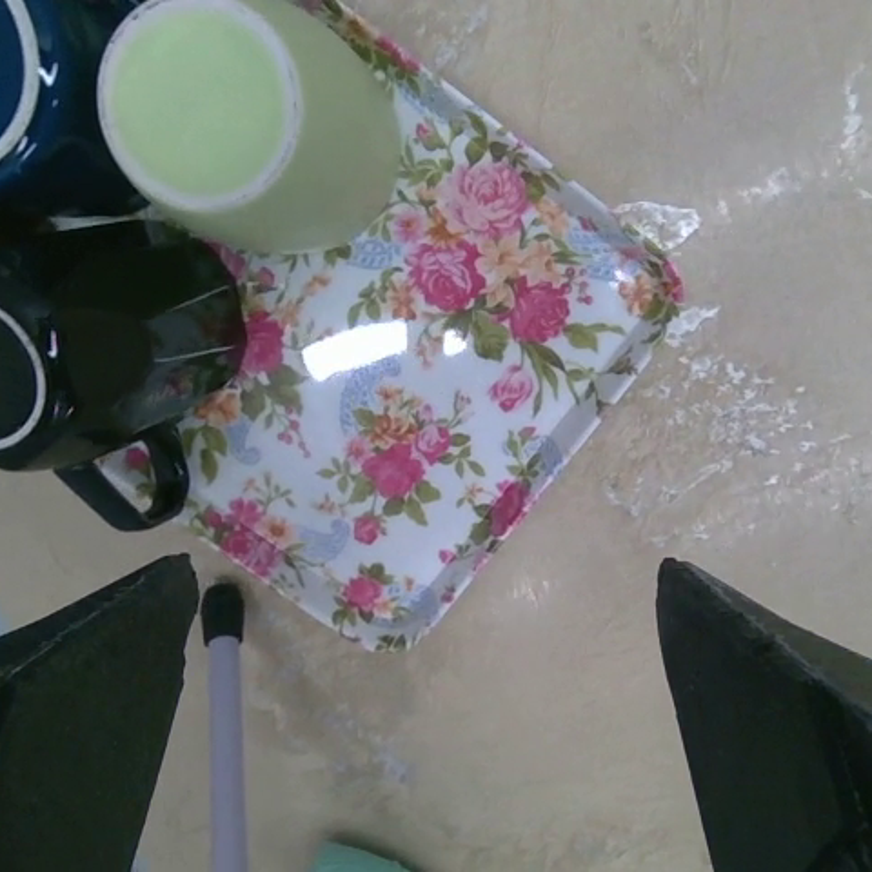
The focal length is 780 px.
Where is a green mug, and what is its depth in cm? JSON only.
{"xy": [244, 104], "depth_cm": 20.8}
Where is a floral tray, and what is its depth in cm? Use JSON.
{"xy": [453, 336], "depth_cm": 32.4}
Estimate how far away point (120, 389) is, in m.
0.249
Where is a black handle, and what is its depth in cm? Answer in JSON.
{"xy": [79, 476], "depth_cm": 27.0}
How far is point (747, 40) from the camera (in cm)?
28.9
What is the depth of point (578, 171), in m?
0.306
